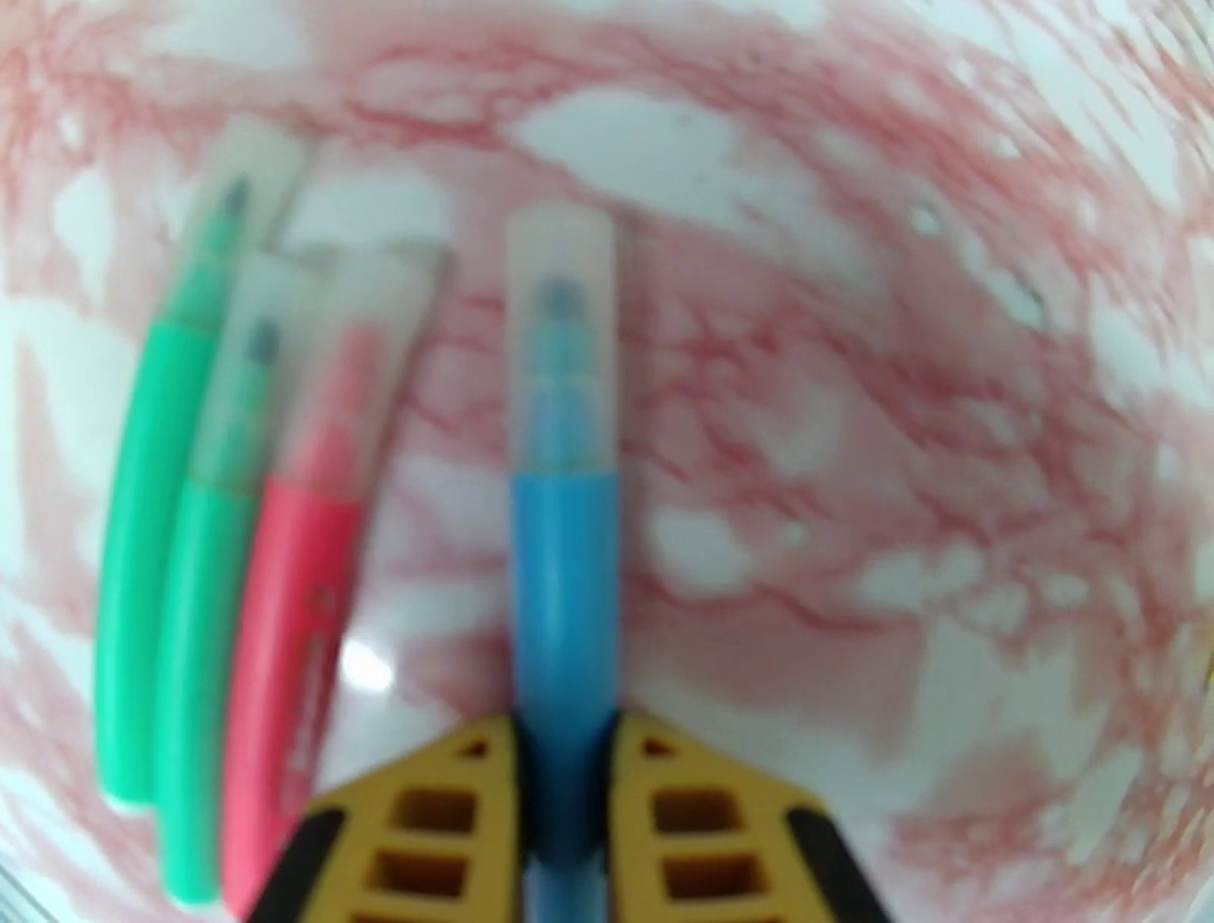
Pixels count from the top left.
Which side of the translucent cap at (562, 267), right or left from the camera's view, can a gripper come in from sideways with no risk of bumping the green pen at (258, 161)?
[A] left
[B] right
B
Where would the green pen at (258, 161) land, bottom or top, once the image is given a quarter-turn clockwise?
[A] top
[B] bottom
A
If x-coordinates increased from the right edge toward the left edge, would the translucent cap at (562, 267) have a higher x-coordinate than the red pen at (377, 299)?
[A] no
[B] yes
A
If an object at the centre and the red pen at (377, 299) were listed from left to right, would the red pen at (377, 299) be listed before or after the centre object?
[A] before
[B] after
A
